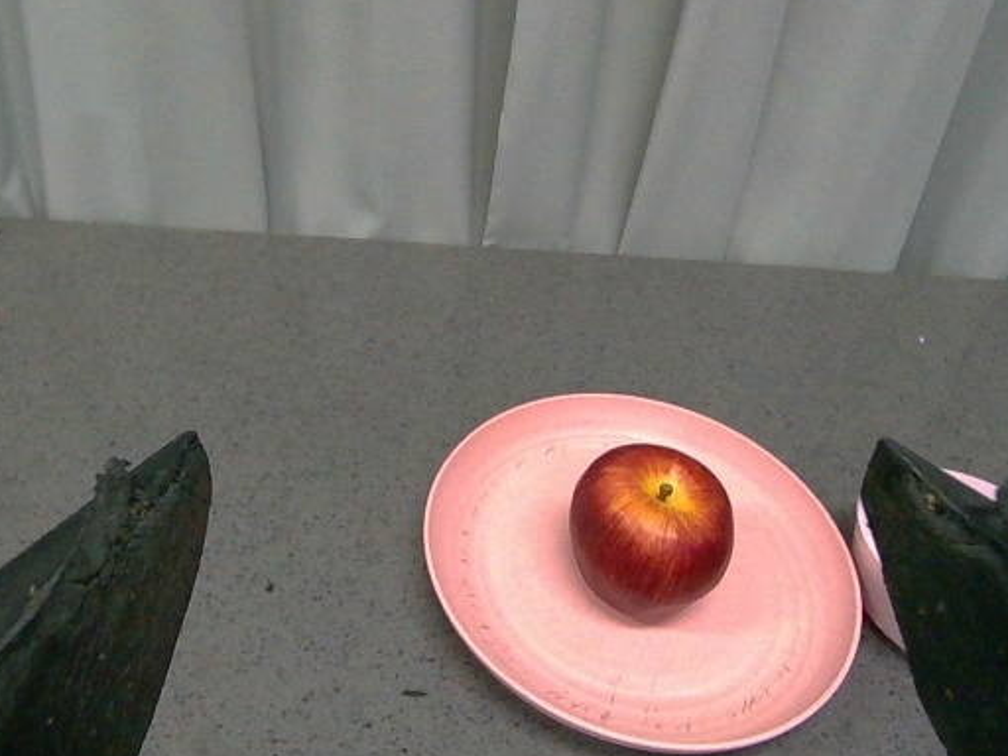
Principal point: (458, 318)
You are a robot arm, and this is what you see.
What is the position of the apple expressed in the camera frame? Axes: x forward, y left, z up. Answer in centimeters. (36.8, -9.0, -9.2)
